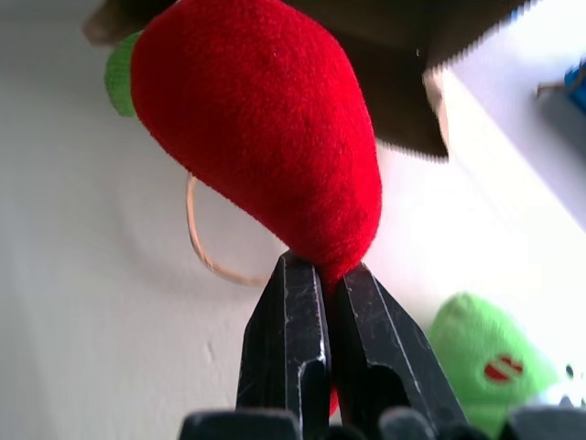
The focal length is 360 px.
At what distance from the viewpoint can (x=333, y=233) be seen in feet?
0.24

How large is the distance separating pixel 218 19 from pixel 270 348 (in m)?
0.06

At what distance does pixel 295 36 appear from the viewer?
0.06 meters

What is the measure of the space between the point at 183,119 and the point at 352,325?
0.05 m

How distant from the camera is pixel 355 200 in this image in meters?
0.07

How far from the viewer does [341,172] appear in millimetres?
69

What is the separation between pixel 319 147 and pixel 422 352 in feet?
0.13

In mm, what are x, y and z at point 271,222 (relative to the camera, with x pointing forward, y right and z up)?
(74, -4, 0)

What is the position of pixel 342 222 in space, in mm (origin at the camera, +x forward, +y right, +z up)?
(72, 11, 0)

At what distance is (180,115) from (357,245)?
43 mm

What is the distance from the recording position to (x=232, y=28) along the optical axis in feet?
0.20

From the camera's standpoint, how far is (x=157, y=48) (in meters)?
0.06

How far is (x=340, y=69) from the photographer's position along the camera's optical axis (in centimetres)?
6.7

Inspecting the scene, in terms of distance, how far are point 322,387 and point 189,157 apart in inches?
1.88

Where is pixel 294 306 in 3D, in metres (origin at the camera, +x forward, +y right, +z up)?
(0.067, 0.001, -0.016)

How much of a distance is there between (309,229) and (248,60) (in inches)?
1.30

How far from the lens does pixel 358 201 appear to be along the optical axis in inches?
2.86

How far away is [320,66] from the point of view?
2.53 inches
